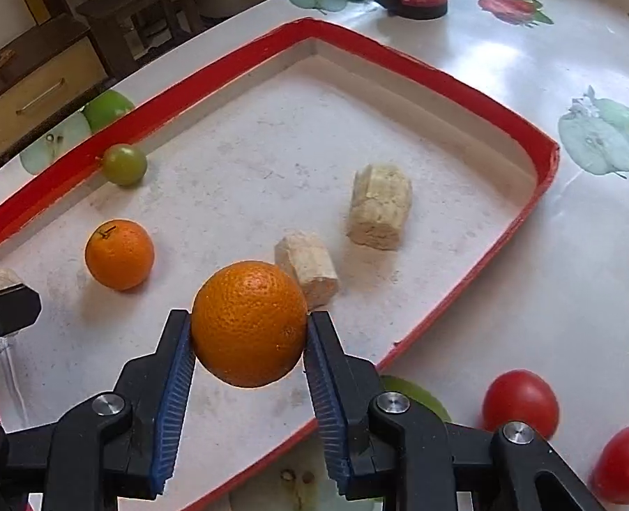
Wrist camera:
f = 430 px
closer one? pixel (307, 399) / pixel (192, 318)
Pixel (192, 318).
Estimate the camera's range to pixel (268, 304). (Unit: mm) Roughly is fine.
110 mm.
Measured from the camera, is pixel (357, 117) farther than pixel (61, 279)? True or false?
True.
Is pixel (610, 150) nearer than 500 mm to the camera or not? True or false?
True.
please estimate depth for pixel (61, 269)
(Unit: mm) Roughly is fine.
213 mm.
